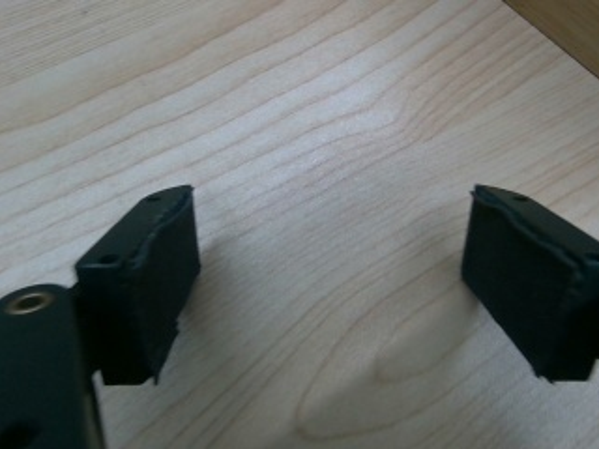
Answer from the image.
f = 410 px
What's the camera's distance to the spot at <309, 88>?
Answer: Estimated at 0.126 m.
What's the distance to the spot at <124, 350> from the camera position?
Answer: Around 0.068 m.
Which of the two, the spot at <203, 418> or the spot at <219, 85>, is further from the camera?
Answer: The spot at <219, 85>, it's more distant.
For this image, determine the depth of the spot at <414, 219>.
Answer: Close to 0.108 m.
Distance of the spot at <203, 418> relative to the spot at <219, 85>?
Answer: The distance is about 0.094 m.
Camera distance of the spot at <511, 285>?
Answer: It's about 0.077 m away.
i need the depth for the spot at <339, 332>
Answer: The spot at <339, 332> sits about 0.096 m away.
